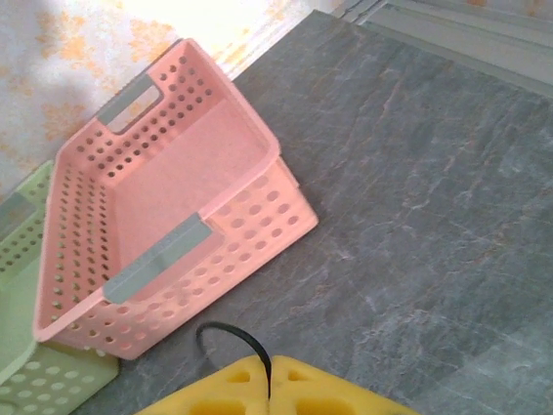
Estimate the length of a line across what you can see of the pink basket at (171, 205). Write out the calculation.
Physical size ≈ 20.7 cm
Opposite edges: (38, 297), (262, 121)
Size in the image = √((262 − 38)² + (297 − 121)²) = 285 px
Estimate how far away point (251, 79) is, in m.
0.47
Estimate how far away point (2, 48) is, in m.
0.39
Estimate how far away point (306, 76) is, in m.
0.41
